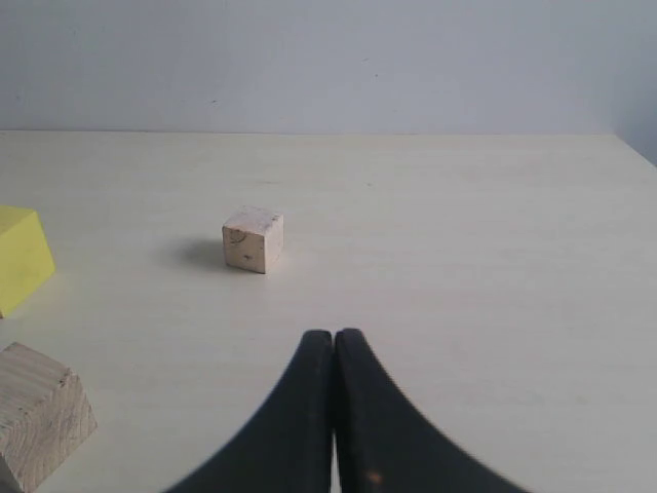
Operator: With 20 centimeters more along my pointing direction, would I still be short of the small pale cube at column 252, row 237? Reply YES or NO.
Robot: YES
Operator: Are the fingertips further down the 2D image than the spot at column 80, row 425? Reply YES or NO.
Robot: NO.
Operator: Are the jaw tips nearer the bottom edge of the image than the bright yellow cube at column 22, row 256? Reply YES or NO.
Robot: YES.
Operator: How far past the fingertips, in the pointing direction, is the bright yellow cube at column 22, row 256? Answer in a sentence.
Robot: Moving straight along its axis, the tool tip reaches the level of the bright yellow cube at column 22, row 256 after 26.3 centimeters.
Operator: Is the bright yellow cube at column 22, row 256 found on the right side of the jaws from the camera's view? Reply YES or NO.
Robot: NO
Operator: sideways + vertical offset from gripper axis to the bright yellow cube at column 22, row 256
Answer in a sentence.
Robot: To center the bright yellow cube at column 22, row 256 on the tool axis, the gripper moves 23.4 centimeters to the left and 8.5 centimeters down.
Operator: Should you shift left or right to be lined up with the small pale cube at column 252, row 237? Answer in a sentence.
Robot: Measured against the claw, the small pale cube at column 252, row 237 lies left.
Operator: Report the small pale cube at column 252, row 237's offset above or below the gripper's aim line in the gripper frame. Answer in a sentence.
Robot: The TCP, moving up or down in the gripper's frame to center on the small pale cube at column 252, row 237, needs to go 8.2 centimeters down.
